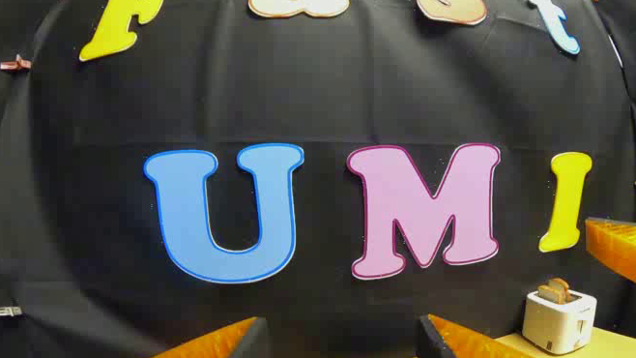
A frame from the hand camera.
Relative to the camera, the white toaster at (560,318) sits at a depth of 20 in.
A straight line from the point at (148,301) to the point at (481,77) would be 39 in long.
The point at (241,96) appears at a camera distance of 24 in.
